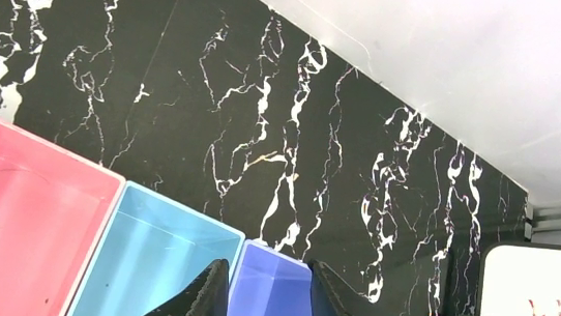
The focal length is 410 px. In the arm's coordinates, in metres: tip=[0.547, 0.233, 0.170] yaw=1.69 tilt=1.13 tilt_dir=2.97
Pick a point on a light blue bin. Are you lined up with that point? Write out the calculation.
Light blue bin: at (156, 245)
Going straight down, the gripper lands at: (157, 280)
Error right in the picture ~ -0.001 m
Error up in the picture ~ 0.024 m
Picture right, in the arm's axes = (cos(yaw), sin(yaw)) = (cos(1.69), sin(1.69)) = (-0.119, 0.993)
Picture up, in the arm's axes = (-sin(yaw), cos(yaw)) = (-0.993, -0.119)
Move = error right * picture right + error up * picture up = -0.001 * (-0.119, 0.993) + 0.024 * (-0.993, -0.119) = (-0.024, -0.004) m
New position = tip + move = (0.547, 0.233) + (-0.024, -0.004) = (0.523, 0.229) m
Distance to move = sqrt((-0.024)**2 + (-0.004)**2) = 0.024 m
Lined up (within 0.02 m)? 0.024 >= 0.02, so no
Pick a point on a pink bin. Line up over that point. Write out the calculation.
Pink bin: at (25, 207)
Going straight down, the gripper lands at: (157, 280)
Error right in the picture ~ -0.082 m
Error up in the picture ~ 0.042 m
Picture right, in the arm's axes = (cos(yaw), sin(yaw)) = (cos(1.69), sin(1.69)) = (-0.119, 0.993)
Picture up, in the arm's axes = (-sin(yaw), cos(yaw)) = (-0.993, -0.119)
Move = error right * picture right + error up * picture up = -0.082 * (-0.119, 0.993) + 0.042 * (-0.993, -0.119) = (-0.032, -0.086) m
New position = tip + move = (0.547, 0.233) + (-0.032, -0.086) = (0.515, 0.147) m
Distance to move = sqrt((-0.032)**2 + (-0.086)**2) = 0.092 m
Lined up already (within 0.02 m)? 0.092 >= 0.02, so no
